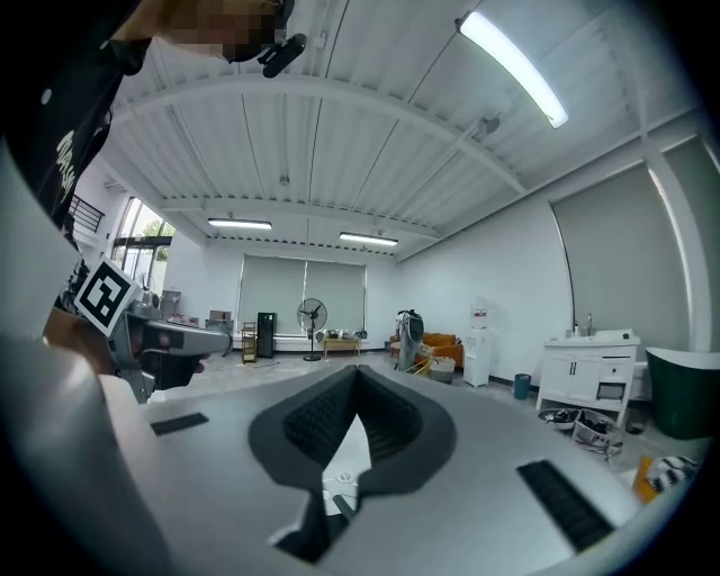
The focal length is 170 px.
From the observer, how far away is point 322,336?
159.19 inches

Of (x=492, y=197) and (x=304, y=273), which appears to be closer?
(x=492, y=197)

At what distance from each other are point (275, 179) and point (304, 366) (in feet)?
10.542

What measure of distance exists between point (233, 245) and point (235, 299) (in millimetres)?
1433

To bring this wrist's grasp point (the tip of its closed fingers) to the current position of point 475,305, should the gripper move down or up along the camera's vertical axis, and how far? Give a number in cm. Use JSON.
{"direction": "down", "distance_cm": 25.1}

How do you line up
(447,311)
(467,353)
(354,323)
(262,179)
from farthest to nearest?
(354,323), (447,311), (467,353), (262,179)

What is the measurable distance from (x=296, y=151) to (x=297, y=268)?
315.7 centimetres

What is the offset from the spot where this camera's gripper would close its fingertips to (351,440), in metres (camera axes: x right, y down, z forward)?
(-0.072, 1.209, 0.989)

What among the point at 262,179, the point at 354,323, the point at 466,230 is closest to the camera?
the point at 262,179

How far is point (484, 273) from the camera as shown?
7.982ft

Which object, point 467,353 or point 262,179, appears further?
point 467,353

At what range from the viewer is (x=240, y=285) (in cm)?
379.4

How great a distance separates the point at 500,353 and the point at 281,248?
16.772 ft

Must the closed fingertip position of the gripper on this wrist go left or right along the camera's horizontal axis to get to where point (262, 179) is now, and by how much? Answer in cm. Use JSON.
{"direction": "left", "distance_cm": 132.5}

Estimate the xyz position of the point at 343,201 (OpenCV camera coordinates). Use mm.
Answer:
(-278, -1322, 2526)

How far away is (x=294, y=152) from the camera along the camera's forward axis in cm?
152.8

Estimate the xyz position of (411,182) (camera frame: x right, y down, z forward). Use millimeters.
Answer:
(671, -1379, 2037)

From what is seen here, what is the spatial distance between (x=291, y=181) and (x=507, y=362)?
396.4cm

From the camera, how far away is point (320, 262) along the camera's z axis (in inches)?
178.51

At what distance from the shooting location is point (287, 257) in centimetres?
426.5

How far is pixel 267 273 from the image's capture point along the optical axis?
4084mm

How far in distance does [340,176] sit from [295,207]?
3.101ft

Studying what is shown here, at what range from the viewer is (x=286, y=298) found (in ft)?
13.543

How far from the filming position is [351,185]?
7.009ft

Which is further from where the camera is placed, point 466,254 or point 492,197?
point 466,254

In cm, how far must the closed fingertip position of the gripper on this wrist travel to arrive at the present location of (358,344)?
423.1

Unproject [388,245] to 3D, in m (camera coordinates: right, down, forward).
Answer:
(0.719, -1.036, 4.356)
